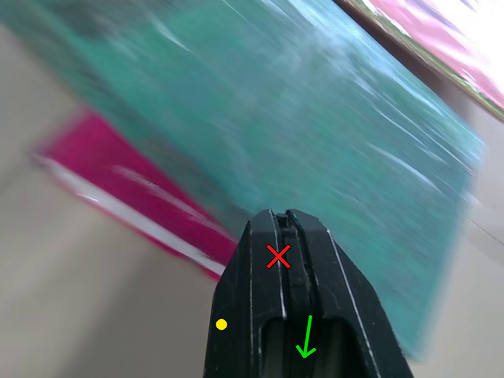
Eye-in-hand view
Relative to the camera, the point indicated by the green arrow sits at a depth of 0.061 metres.
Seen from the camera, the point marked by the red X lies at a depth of 0.069 metres.
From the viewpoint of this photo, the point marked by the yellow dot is 0.058 metres away.
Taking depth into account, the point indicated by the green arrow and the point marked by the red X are 0.020 metres apart.
